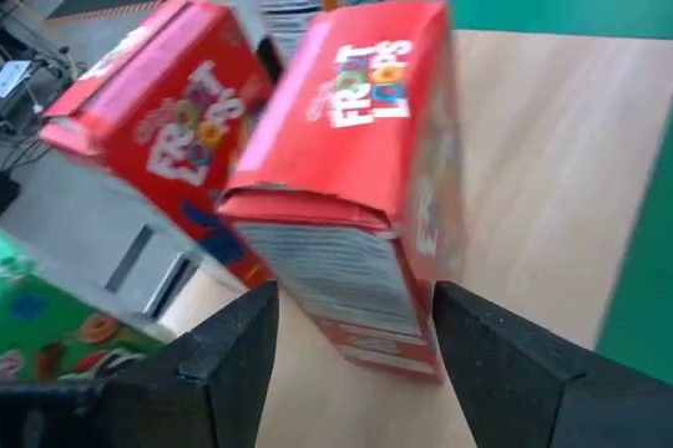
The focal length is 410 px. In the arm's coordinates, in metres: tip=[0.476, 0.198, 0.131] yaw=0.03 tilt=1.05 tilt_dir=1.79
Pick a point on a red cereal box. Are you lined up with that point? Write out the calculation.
Red cereal box: at (347, 213)
Spot straight below the gripper: (357, 297)
Offset right in the image ≈ 0.007 m (measured in the arm's xy plane; from this camera angle, the point appears left of the landing spot)
Offset up in the image ≈ -0.001 m
Image right, in the arm's axes = (cos(yaw), sin(yaw)) = (cos(0.03), sin(0.03)) = (1.000, 0.030)
Image up, in the arm's axes = (-sin(yaw), cos(yaw)) = (-0.030, 1.000)
Move = offset right × image right + offset up × image up = 0.007 × (1.000, 0.030) + (-0.001) × (-0.030, 1.000) = (0.007, -0.001) m
Target = tip + move = (0.476, 0.198) + (0.007, -0.001) = (0.483, 0.197) m
Distance to move = √(0.007² + (-0.001)²) = 0.007 m
Lined up (within 0.02 m)? 0.007 < 0.02, so yes
